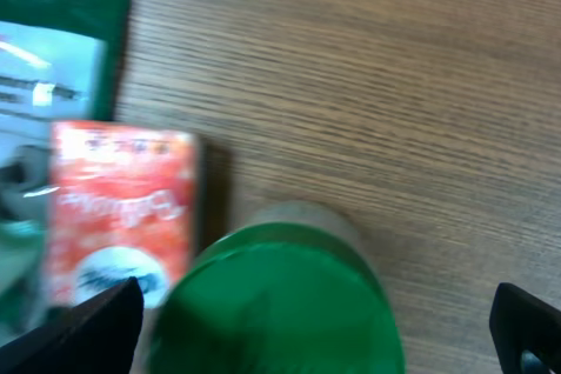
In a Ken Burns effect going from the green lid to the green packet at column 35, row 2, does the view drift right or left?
left
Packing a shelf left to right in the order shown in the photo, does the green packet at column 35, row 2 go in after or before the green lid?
before
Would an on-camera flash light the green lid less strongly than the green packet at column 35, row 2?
no
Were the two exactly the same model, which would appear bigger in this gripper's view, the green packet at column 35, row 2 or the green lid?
the green lid
